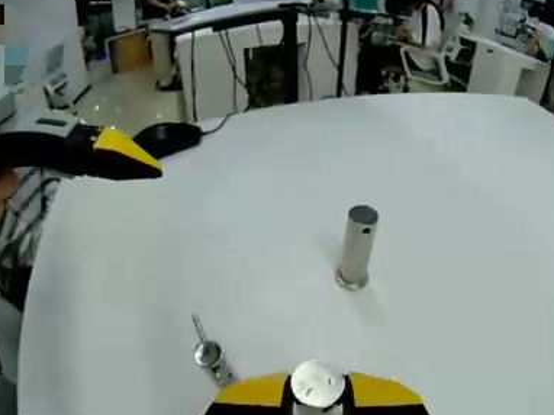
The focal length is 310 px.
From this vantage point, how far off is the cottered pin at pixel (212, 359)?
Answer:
0.120 m, roughly.
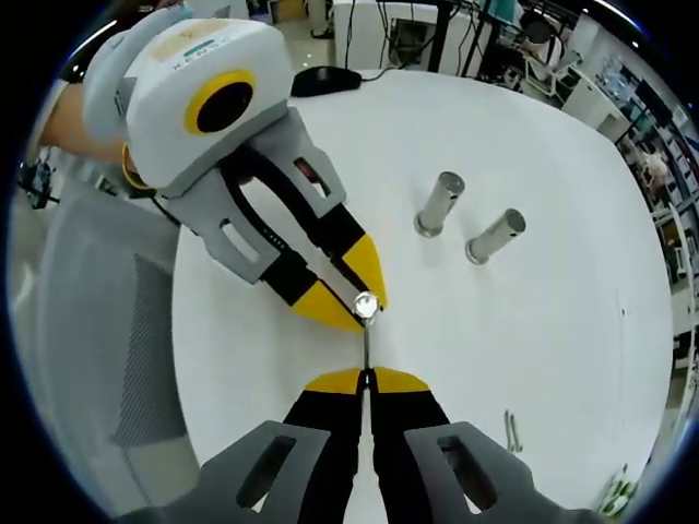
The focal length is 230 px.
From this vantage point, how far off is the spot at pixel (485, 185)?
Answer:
0.221 m, roughly.
